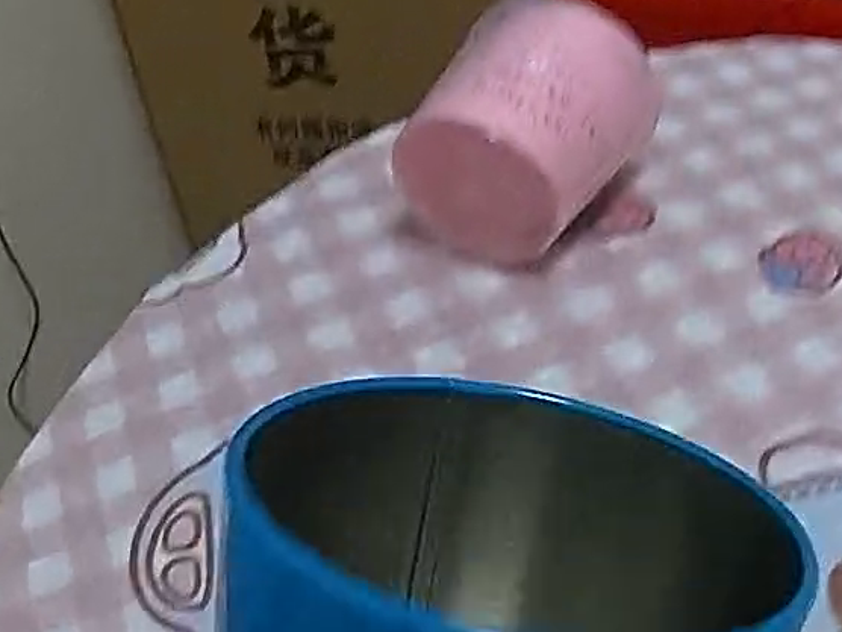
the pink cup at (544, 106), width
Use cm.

5.8

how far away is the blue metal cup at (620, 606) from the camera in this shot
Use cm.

12.0

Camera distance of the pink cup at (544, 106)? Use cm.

25.5

